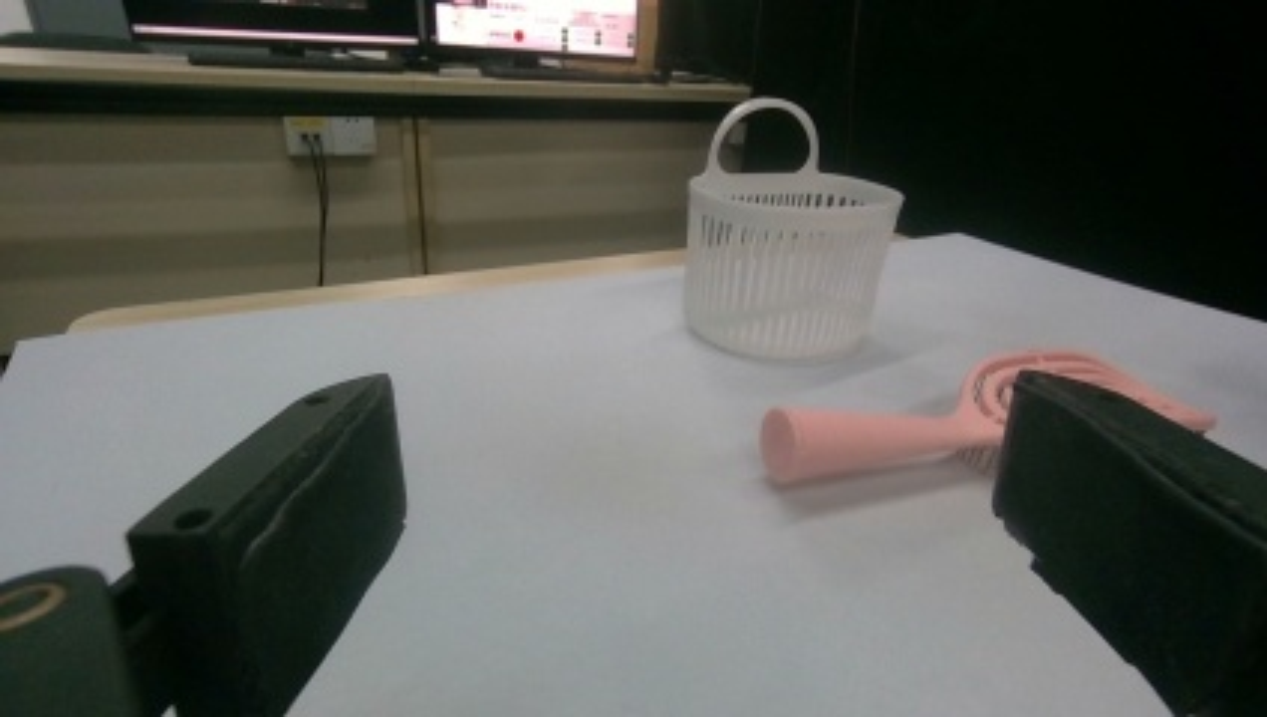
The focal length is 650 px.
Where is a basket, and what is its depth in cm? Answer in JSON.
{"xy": [790, 231], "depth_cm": 34.8}
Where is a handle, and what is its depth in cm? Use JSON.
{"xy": [820, 443], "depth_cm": 25.9}
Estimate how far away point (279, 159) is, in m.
1.283
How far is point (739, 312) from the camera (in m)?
0.382
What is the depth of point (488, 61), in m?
1.720
